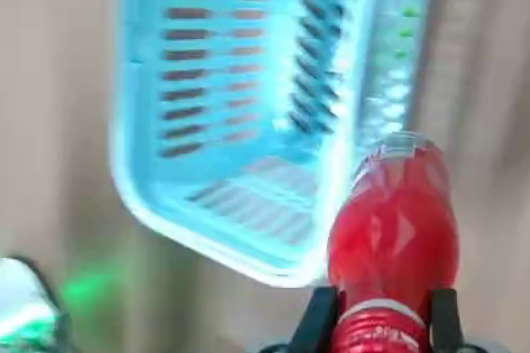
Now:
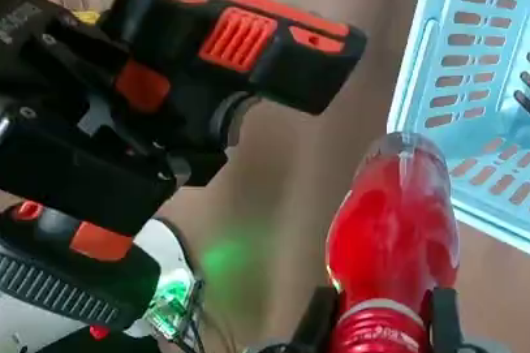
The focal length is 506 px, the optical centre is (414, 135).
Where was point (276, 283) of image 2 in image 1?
[129, 309]
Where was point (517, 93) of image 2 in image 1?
[290, 112]
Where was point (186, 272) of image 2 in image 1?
[49, 307]
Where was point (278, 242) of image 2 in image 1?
[124, 270]
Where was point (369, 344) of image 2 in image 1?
moved
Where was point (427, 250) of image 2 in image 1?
moved
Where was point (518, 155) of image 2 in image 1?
[283, 172]
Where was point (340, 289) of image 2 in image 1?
on the gripper
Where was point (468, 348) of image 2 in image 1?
on the gripper
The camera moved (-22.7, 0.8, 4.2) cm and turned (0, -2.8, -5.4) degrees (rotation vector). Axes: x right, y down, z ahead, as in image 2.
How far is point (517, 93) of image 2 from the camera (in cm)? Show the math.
Same point in image 1: (290, 112)
Lens distortion: small
Corrected for the turn = (290, 112) rotated by (0, 2.8, 5.4) degrees = (319, 102)
Parallax in x = 319 - 517 = -198 px
Pixels from centre = 319 - 414 = -95 px
Depth = (focal length * move right - pixels from centre * move ahead) / parallax = (506 * (-22.7) - (-95) * 4.2) / (-198) = (-11486.2 - (-399)) / (-198) = -11087.2 / (-198) = 56.0 cm
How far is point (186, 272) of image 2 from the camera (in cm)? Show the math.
Same point in image 1: (49, 307)
Lens distortion: small
Corrected for the turn = (49, 307) rotated by (0, 2.8, 5.4) degrees = (71, 268)
Parallax in x = 71 - 186 = -115 px
Pixels from centre = 71 - 414 = -343 px
Depth = (focal length * move right - pixels from centre * move ahead) / parallax = (506 * (-22.7) - (-343) * 4.2) / (-115) = (-11486.2 - (-1440.6)) / (-115) = -10045.6 / (-115) = 87.4 cm
